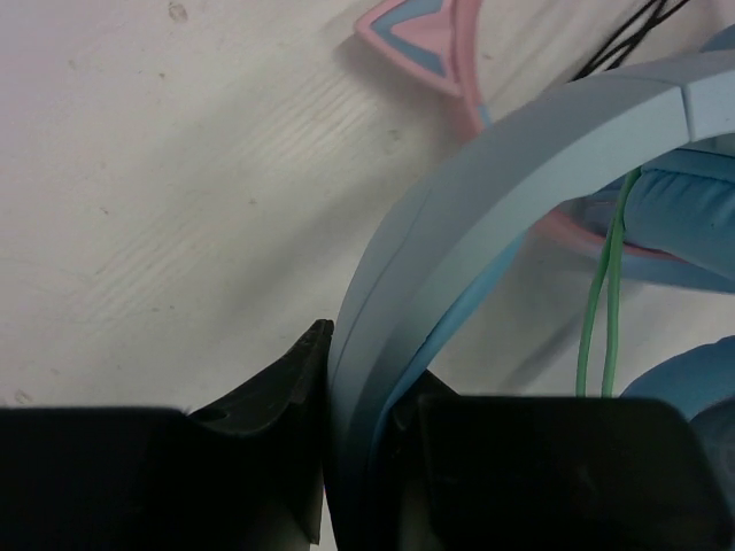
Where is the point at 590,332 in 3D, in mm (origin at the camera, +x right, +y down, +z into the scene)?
(126, 29, 256)

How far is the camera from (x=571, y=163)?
2.77 inches

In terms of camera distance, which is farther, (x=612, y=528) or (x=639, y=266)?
(x=639, y=266)

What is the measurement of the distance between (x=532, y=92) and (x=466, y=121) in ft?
0.155

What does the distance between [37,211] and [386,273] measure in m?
0.175

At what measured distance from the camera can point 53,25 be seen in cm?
17.3

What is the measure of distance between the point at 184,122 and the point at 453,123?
0.123 meters

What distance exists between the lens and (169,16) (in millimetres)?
181

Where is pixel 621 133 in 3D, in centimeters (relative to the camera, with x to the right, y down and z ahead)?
(4.0, -2.3, 7.0)

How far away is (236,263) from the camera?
207mm

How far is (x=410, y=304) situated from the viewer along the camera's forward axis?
75mm

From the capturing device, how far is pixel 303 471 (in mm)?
75

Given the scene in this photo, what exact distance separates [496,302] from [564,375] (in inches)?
2.65

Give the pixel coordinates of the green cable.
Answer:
(612, 301)

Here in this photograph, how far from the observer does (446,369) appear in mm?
244

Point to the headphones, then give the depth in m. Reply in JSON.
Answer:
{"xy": [494, 172], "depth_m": 0.077}

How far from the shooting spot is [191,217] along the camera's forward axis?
198 mm

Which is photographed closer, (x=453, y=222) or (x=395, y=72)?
(x=453, y=222)

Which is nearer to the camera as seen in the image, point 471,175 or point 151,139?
point 471,175
